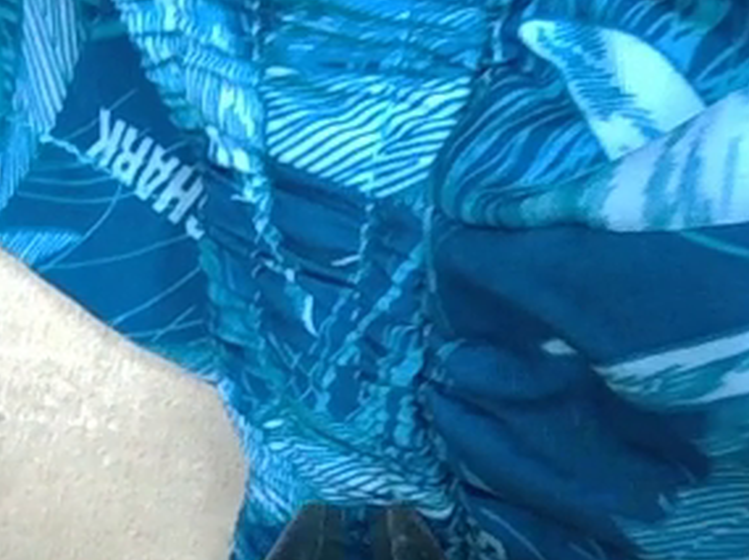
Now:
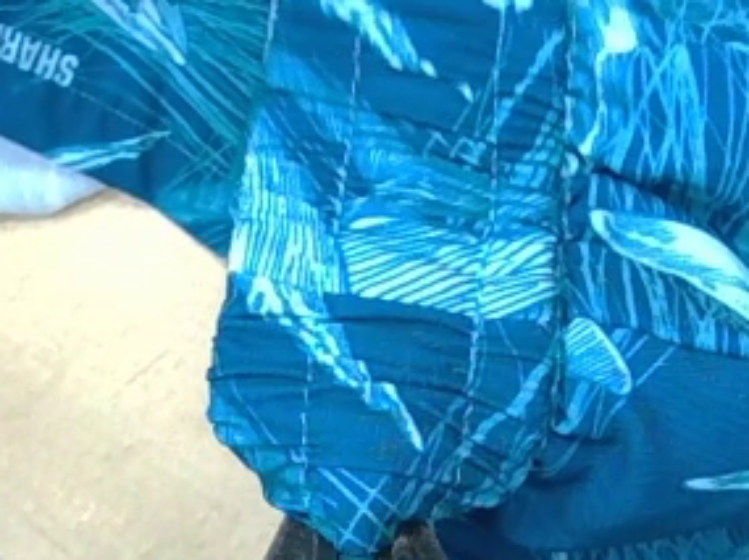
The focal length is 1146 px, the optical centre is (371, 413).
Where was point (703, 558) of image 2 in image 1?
out of view
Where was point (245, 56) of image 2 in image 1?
out of view
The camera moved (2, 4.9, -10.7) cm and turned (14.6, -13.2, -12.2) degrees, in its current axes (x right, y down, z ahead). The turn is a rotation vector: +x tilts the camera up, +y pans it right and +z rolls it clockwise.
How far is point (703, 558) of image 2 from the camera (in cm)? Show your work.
In image 1: out of view, so can't triangulate
Estimated depth ≈ 16.1 cm
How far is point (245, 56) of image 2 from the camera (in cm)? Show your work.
In image 1: out of view, so can't triangulate
Estimated depth ≈ 28.6 cm
